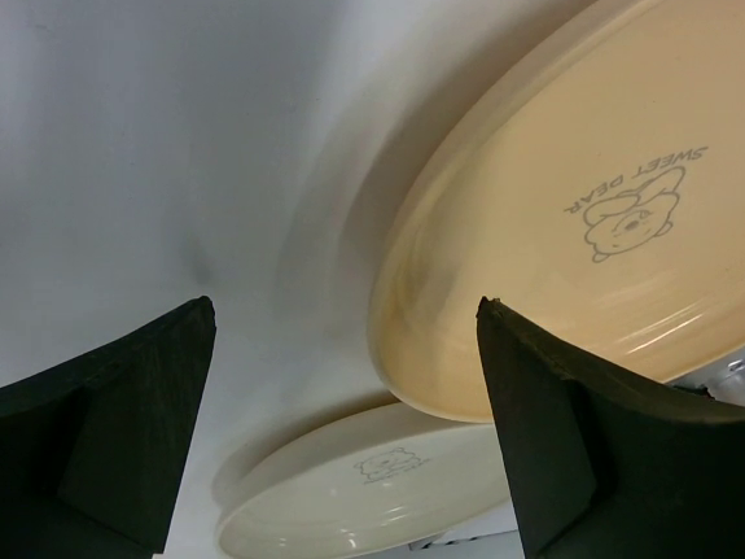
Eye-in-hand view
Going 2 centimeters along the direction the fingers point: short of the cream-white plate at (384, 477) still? no
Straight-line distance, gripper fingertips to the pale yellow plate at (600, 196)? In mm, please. ~88 millimeters
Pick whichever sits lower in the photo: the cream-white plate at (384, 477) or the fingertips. the cream-white plate at (384, 477)
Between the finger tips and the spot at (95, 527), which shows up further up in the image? the finger tips
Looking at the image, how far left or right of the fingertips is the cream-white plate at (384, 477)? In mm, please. right: 17 millimeters
